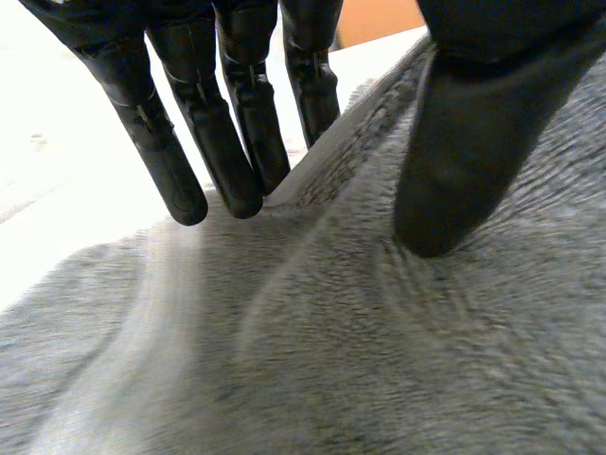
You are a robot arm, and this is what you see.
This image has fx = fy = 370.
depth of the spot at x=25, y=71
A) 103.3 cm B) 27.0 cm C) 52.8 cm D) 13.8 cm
C
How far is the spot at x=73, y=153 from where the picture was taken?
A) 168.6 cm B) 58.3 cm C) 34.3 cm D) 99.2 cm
B
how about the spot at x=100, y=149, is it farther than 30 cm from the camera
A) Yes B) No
A
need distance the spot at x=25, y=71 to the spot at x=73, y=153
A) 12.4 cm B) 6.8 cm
A
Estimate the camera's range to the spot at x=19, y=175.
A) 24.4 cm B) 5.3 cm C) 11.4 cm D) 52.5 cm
D
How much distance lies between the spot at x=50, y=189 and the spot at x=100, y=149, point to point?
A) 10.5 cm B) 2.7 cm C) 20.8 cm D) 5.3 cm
A
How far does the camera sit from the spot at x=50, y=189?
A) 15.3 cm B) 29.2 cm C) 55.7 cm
C
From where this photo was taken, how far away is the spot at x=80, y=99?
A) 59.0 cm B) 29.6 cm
A
